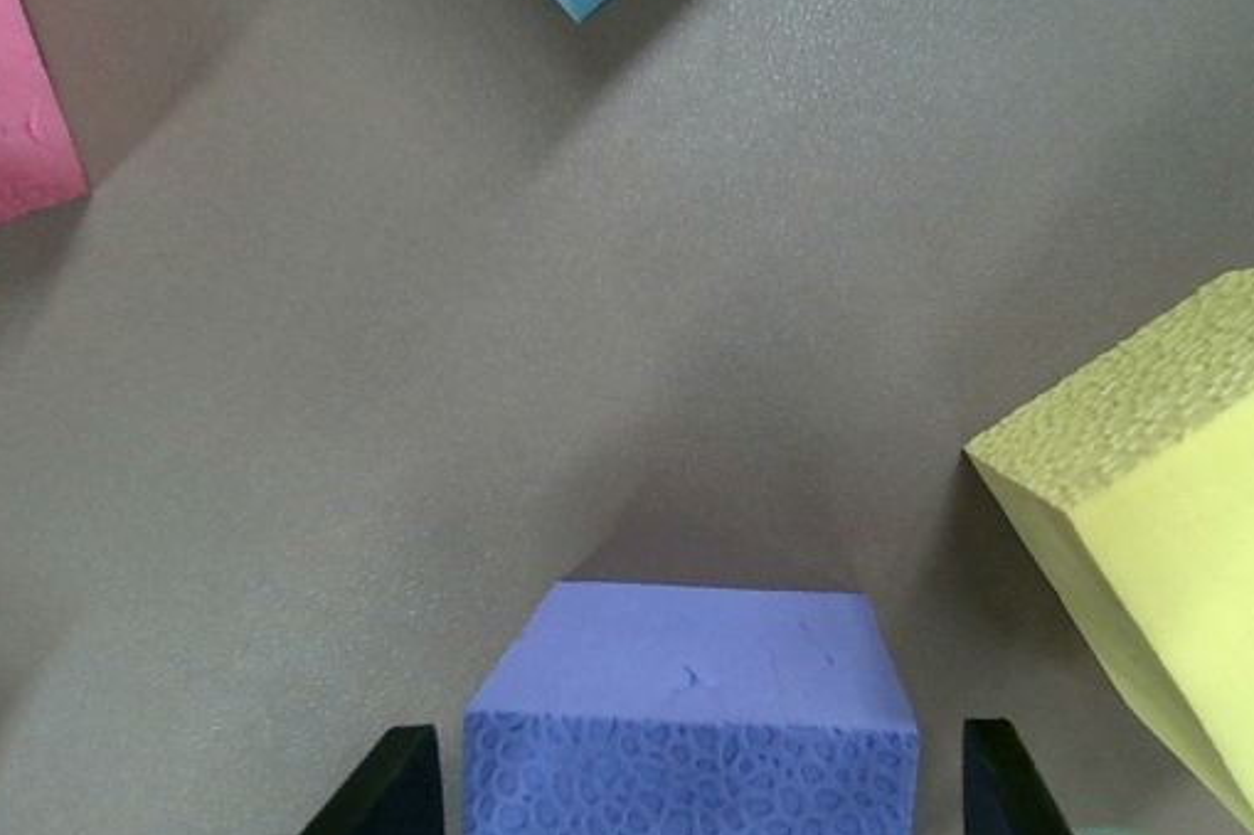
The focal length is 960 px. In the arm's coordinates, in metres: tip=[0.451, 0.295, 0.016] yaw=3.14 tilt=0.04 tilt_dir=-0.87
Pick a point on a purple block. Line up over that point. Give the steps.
Purple block: at (691, 757)
Spot straight below the gripper: (701, 744)
Gap right in the picture ≈ 0.002 m
Gap up in the picture ≈ 0.016 m
Picture right, in the arm's axes = (cos(yaw), sin(yaw)) = (cos(3.14), sin(3.14)) = (-1.000, 0.002)
Picture up, in the arm's axes = (-sin(yaw), cos(yaw)) = (-0.002, -1.000)
Move = gap right * picture right + gap up * picture up = 0.002 * (-1.000, 0.002) + 0.016 * (-0.002, -1.000) = (-0.002, -0.016) m
Goal = tip + move = (0.451, 0.295) + (-0.002, -0.016) = (0.449, 0.279) m
Length of the move = sqrt((-0.002)^2 + (-0.016)^2) = 0.016 m
Lined up before moving (within 0.02 m)? 0.016 < 0.02, so yes
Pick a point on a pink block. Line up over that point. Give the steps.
Pink block: at (28, 171)
Spot straight below the gripper: (701, 744)
Gap right in the picture ≈ -0.113 m
Gap up in the picture ≈ 0.101 m
Picture right, in the arm's axes = (cos(yaw), sin(yaw)) = (cos(3.14), sin(3.14)) = (-1.000, 0.002)
Picture up, in the arm's axes = (-sin(yaw), cos(yaw)) = (-0.002, -1.000)
Move = gap right * picture right + gap up * picture up = -0.113 * (-1.000, 0.002) + 0.101 * (-0.002, -1.000) = (0.113, -0.101) m
Goal = tip + move = (0.451, 0.295) + (0.113, -0.101) = (0.564, 0.194) m
Length of the move = sqrt(0.113^2 + (-0.101)^2) = 0.152 m
Lined up before moving (within 0.02 m)? 0.152 >= 0.02, so no
